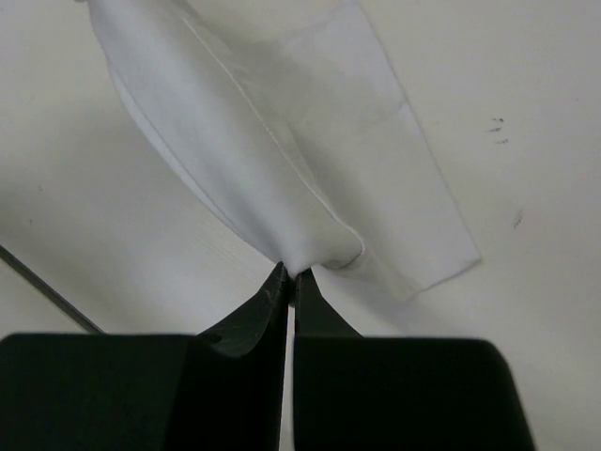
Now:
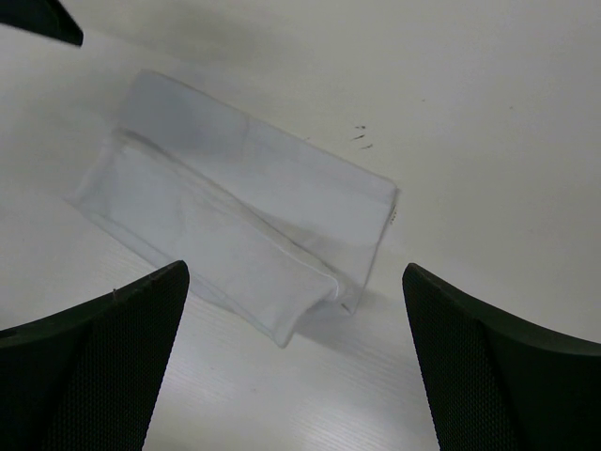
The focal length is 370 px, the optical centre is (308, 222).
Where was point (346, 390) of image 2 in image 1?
hidden
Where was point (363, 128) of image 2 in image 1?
[501, 121]
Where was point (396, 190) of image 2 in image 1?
[527, 193]
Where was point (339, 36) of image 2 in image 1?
[491, 18]
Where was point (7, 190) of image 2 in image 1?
[136, 128]
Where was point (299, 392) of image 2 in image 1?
hidden
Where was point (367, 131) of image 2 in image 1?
[505, 125]
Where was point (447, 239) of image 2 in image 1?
[577, 256]
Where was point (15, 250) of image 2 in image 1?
[135, 185]
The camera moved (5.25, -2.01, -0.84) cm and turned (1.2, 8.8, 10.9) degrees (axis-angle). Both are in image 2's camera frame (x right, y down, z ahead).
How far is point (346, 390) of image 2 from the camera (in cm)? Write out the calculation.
Match in image 1: hidden, so can't triangulate
Depth by eye ~ 35.8 cm
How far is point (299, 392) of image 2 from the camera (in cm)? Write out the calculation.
Match in image 1: hidden, so can't triangulate
Depth by eye ~ 36.0 cm
